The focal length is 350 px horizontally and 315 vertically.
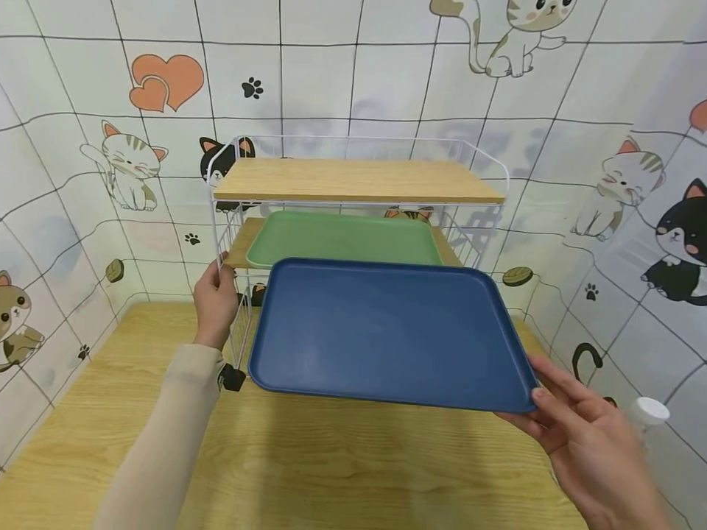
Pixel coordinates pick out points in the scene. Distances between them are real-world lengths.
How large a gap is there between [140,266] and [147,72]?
470mm

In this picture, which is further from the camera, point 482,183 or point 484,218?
point 484,218

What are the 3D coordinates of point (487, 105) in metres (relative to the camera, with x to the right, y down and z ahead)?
(0.222, -0.298, 0.627)

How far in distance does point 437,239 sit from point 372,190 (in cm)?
19.8

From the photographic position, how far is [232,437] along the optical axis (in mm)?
576

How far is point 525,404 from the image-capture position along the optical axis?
1.244 feet

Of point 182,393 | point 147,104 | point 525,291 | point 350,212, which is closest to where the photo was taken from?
point 182,393

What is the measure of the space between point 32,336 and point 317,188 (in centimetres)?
53.5

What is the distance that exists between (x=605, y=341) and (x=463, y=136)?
0.453 metres

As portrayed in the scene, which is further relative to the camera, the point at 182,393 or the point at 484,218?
the point at 484,218

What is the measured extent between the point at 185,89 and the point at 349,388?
0.552m

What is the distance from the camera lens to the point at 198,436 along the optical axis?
382mm

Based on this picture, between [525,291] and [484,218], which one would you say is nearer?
[484,218]

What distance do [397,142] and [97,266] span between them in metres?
0.652

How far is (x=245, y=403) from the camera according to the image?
630 mm

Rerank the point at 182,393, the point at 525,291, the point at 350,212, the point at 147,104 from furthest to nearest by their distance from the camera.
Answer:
the point at 525,291 → the point at 350,212 → the point at 147,104 → the point at 182,393

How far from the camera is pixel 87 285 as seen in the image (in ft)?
2.077

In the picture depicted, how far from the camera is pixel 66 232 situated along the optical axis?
22.07 inches

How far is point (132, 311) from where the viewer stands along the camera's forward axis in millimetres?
793

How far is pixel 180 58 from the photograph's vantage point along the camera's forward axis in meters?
0.505

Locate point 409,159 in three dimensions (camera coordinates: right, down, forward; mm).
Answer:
(99, -213, 655)

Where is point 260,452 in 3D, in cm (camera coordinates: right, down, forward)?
(-15.4, 34.5, 56.2)

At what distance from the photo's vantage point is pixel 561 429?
35.8 centimetres
